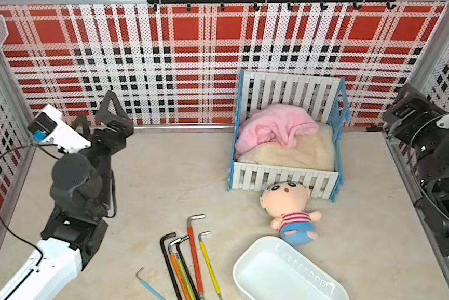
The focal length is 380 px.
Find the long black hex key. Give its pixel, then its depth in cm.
(162, 241), 97.5 cm
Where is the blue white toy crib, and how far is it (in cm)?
(286, 135), 102.3 cm
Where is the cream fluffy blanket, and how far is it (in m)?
(315, 149), 1.063 m
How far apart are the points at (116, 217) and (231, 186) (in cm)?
46.9
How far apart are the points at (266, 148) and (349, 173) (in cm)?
22.2
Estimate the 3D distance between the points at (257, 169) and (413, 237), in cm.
44.0
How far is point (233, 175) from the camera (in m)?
1.040
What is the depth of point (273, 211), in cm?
96.5
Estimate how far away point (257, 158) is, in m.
1.012
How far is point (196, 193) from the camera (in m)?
1.082
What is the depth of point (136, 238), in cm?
98.9
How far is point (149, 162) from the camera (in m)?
1.158
